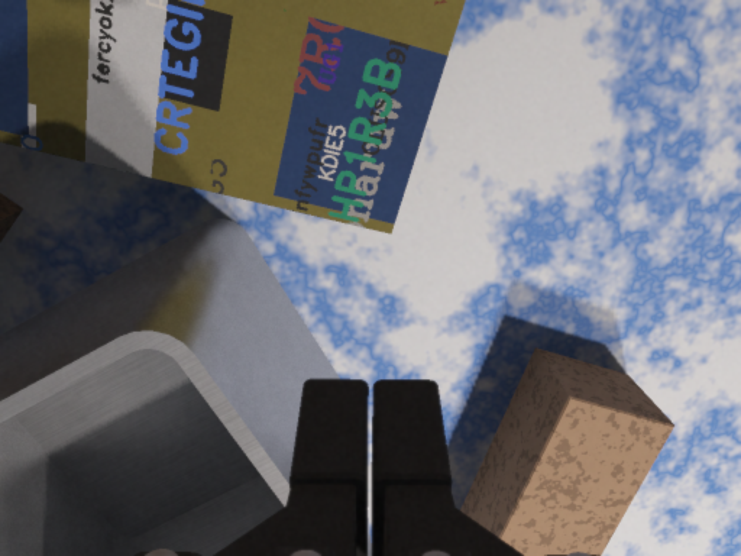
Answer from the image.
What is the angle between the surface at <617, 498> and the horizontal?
0 deg
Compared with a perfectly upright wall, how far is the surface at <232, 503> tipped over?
0 deg
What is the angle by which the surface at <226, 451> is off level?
0 deg
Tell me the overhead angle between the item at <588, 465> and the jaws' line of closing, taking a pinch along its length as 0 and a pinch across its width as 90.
72 deg
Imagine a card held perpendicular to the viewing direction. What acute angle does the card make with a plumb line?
70 deg
